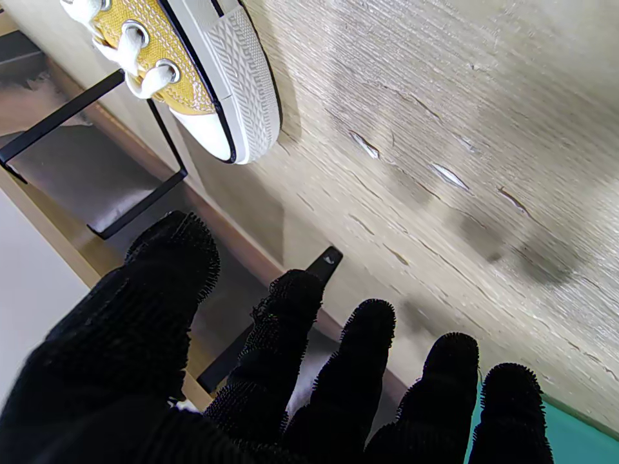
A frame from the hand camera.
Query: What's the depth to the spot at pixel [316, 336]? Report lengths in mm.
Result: 513 mm.
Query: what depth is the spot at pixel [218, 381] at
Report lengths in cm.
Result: 25.9 cm.
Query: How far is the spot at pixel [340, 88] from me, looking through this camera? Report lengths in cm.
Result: 15.6 cm.
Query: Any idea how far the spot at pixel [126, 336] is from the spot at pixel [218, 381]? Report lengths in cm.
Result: 22.3 cm.
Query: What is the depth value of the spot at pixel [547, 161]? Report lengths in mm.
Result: 111 mm.
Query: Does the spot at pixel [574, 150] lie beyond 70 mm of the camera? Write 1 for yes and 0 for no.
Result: 1
